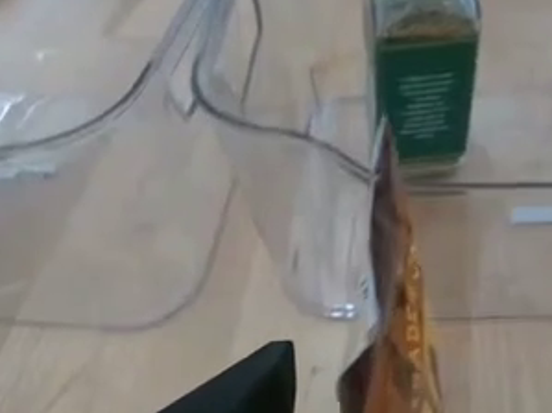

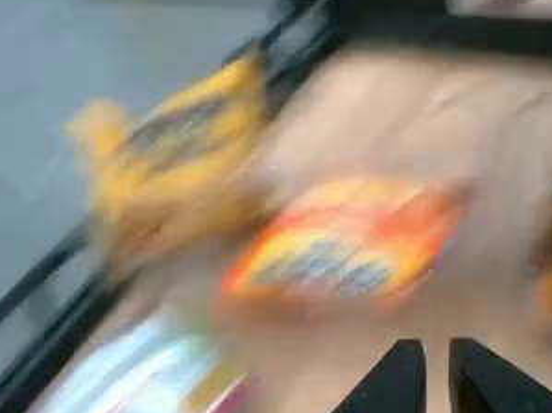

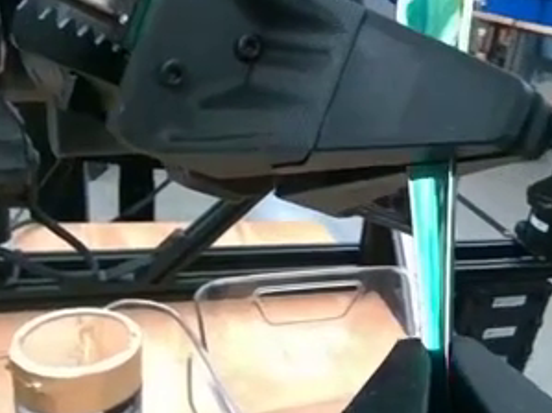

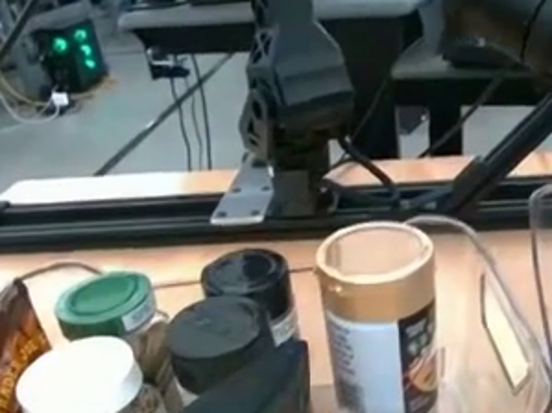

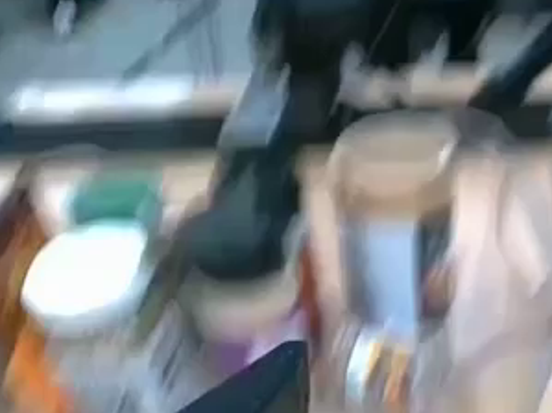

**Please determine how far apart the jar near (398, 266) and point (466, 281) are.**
Looks like 10.7 cm.

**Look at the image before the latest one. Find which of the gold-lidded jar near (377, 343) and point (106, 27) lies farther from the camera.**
Point (106, 27) is the farther one.

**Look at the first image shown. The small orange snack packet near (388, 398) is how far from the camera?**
Approximately 10.6 cm.

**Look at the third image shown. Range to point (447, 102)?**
10.3 cm from the camera.

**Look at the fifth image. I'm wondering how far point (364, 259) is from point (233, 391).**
Estimated: 20.7 cm.

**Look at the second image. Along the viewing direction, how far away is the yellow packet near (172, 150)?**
40.8 cm, roughly.

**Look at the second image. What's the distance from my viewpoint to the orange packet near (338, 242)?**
Roughly 35.9 cm from the viewpoint.

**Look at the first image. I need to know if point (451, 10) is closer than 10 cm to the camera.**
No

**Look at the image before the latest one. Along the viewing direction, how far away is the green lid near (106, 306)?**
The depth is 29.0 cm.

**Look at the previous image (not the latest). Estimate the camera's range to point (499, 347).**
Roughly 26.5 cm.

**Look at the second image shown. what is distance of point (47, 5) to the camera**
About 333.7 cm.

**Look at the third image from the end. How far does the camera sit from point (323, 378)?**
It's roughly 46.7 cm from the lens.

